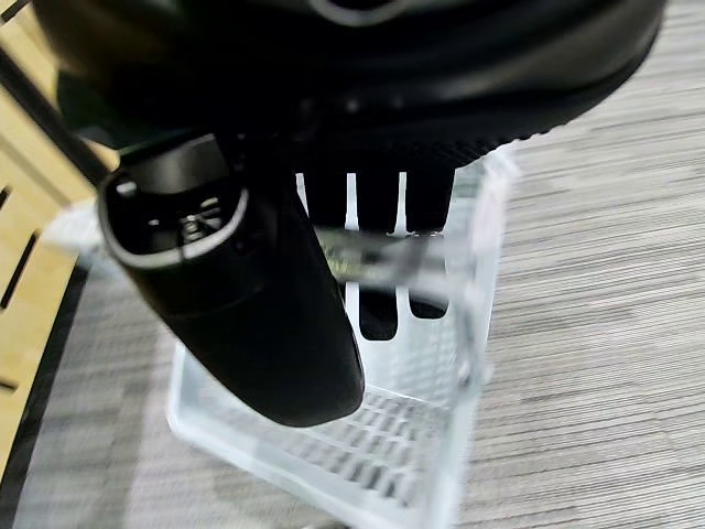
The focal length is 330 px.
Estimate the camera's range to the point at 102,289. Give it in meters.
0.883 m, roughly.
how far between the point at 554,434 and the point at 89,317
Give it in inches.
Approximately 41.3 in.
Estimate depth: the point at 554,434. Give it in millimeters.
The camera is 565 mm from the point at 554,434.
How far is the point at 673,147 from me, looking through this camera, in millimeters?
The point at 673,147 sits about 931 mm away.
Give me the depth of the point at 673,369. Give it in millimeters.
Depth: 594 mm.
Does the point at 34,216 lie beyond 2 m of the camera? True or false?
False
